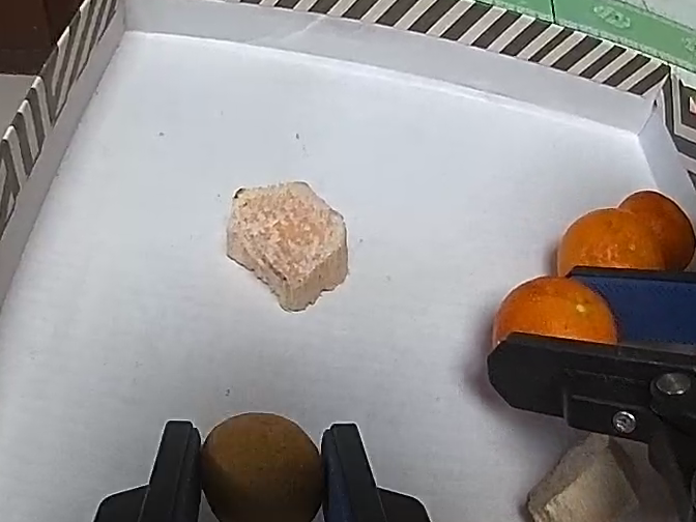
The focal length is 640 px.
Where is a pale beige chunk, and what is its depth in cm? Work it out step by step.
Position in the image: (285, 230)
Edges: (255, 272), (323, 201)
Span in the image = sqrt((323 - 255)^2 + (272 - 201)^2) = 98 px
Actual span: about 2.5 cm
Distance = focal length * actual span / span in the image = 640 * 2.5 / 98 = 16.3 cm
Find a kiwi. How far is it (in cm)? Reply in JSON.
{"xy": [262, 464], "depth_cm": 11.0}
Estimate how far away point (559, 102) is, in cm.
22.5
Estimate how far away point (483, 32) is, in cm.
21.2
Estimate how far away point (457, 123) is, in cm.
21.8
